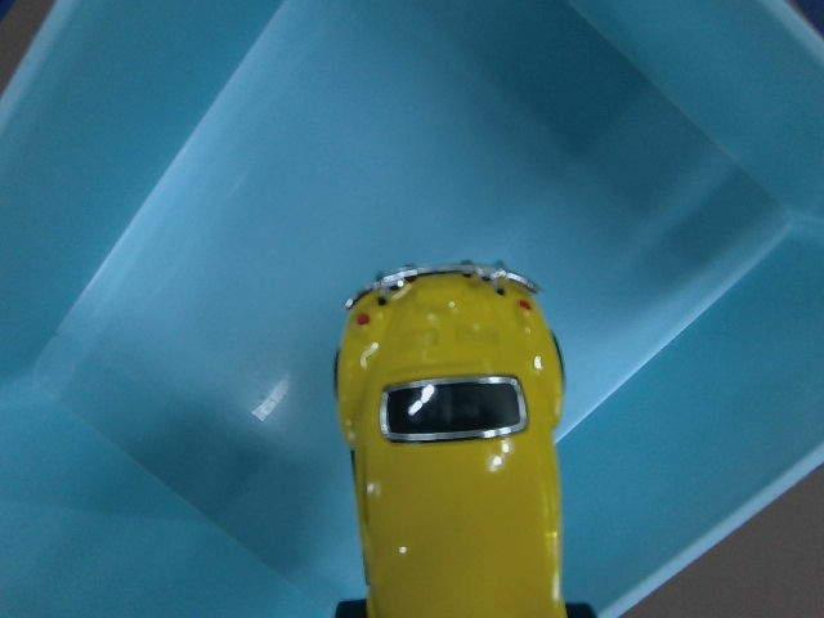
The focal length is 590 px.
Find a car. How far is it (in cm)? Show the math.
Position in the image: (451, 366)
Endpoints: (347, 441), (553, 440)
Apparent size = sqrt((553 - 347)^2 + (441 - 440)^2) = 206 px
Actual size ≈ 4.1 cm
Distance from the camera = focal length * actual size / apparent size = 590 * 4.1 / 206 = 11.7 cm
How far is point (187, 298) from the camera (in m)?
0.287
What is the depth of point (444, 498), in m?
0.108
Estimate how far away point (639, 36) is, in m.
0.216
